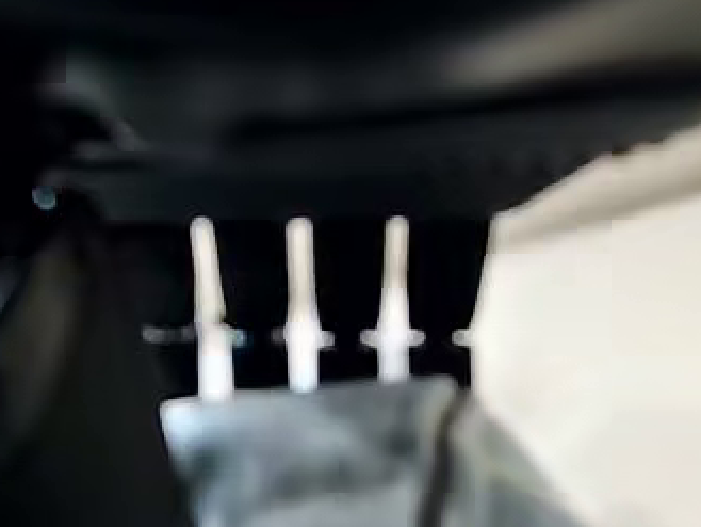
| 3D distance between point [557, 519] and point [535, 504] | 0.4 centimetres |
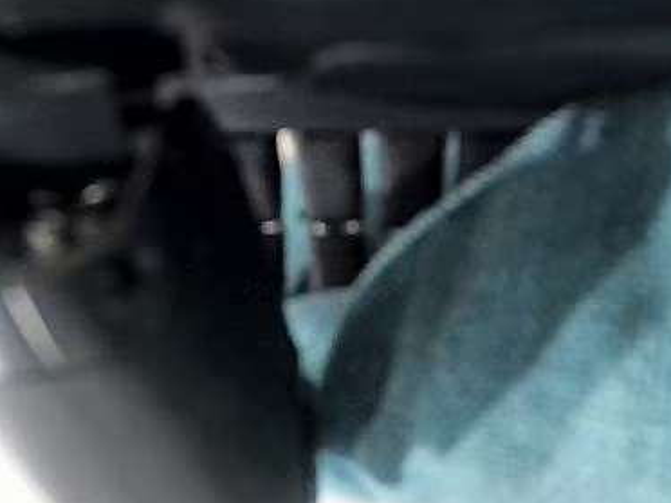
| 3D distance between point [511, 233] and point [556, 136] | 1.7 centimetres |
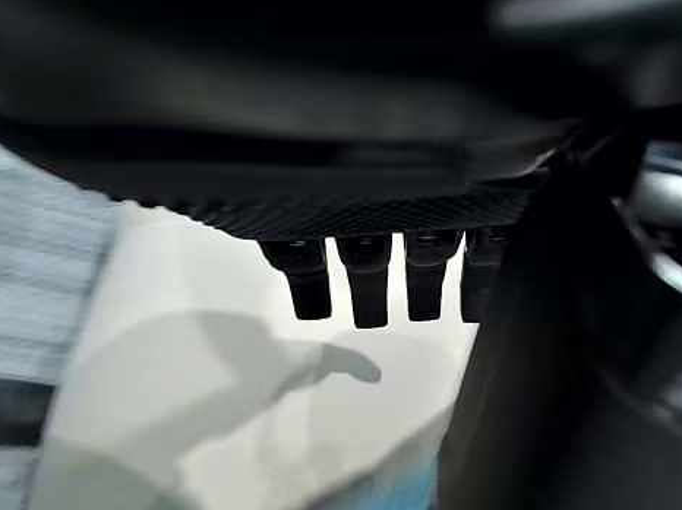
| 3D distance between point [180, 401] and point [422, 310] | 14.9 centimetres |
